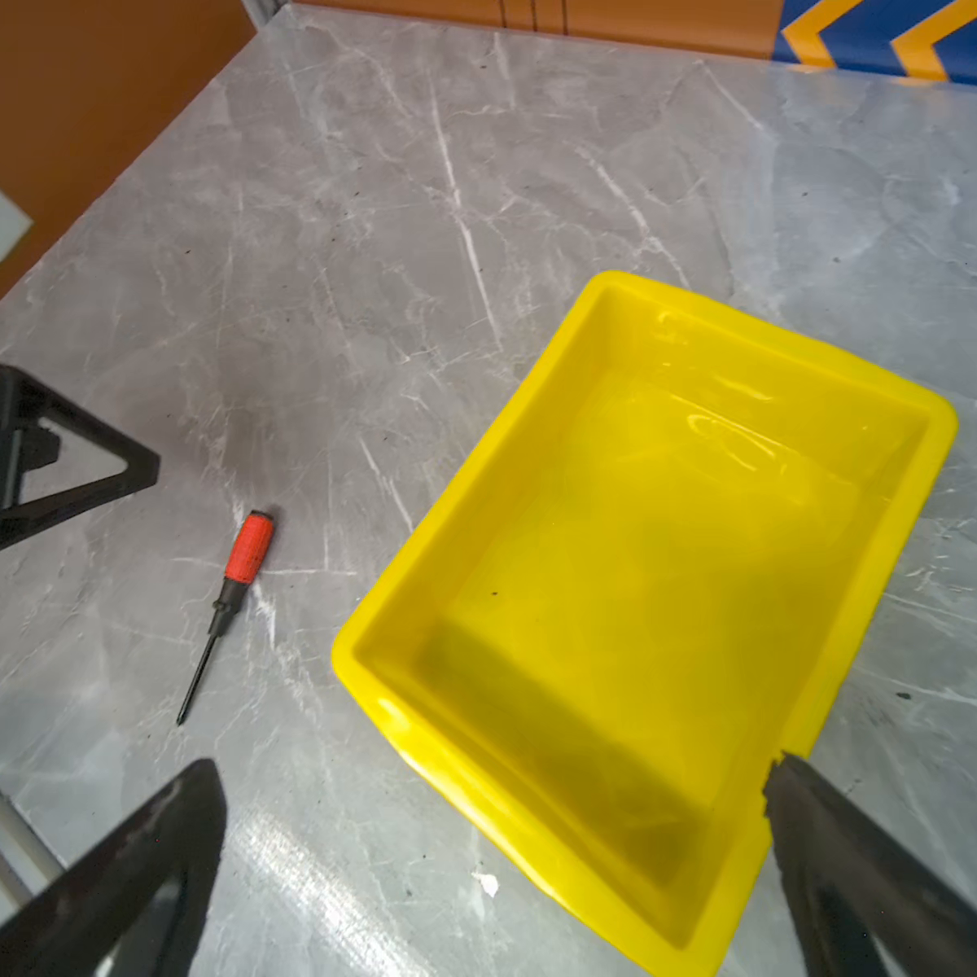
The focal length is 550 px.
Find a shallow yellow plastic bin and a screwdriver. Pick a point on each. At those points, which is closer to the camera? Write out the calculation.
Shallow yellow plastic bin: pixel (602, 639), depth ~ 29.1 cm
Screwdriver: pixel (249, 547), depth ~ 34.5 cm
Depths: 29.1 < 34.5
Closer: shallow yellow plastic bin
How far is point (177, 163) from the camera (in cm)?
57.1
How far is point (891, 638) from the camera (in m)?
0.27
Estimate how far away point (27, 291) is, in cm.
53.2
